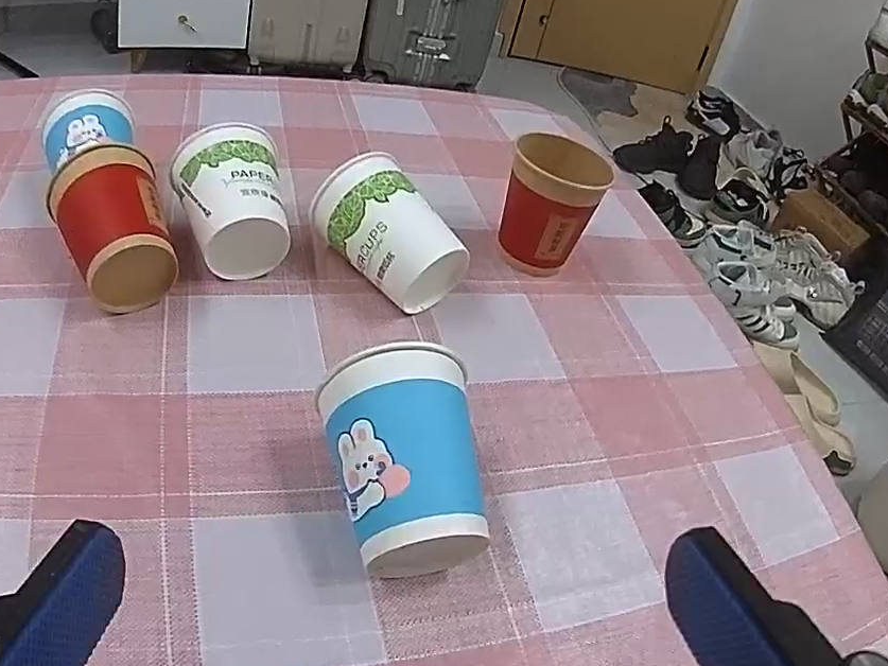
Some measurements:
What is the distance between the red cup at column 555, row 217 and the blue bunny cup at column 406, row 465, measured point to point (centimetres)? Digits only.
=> 23.8
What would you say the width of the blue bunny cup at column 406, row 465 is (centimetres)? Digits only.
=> 5.9
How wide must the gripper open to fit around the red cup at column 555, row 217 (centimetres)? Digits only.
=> 6.2
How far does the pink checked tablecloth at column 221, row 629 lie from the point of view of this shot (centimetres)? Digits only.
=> 24.8
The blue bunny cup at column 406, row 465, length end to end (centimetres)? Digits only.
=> 10.0
